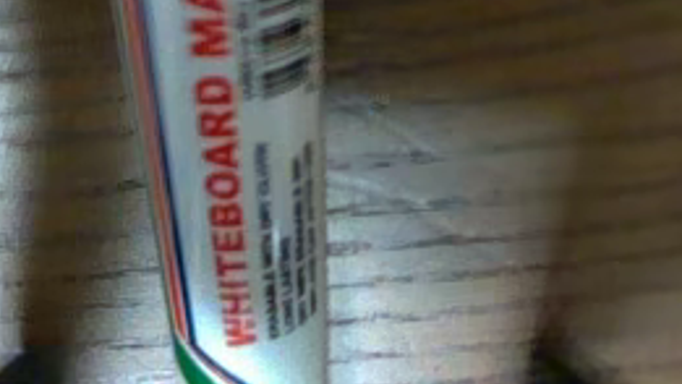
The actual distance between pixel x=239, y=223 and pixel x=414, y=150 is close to 23mm.
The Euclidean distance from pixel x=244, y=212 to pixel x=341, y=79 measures 18mm.
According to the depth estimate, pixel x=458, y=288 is 93mm from the camera.
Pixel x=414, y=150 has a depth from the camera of 83mm.
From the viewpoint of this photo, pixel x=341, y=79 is 78mm away.
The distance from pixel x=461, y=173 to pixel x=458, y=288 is 15mm.
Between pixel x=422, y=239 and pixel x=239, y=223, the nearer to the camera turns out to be pixel x=239, y=223.
